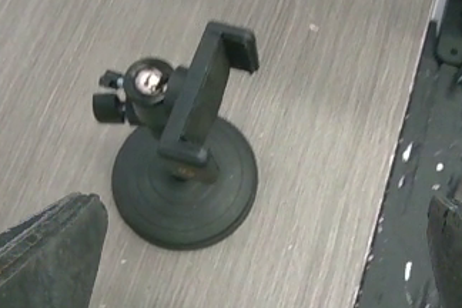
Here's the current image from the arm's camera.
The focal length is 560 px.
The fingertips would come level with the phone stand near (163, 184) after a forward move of 16.0cm.
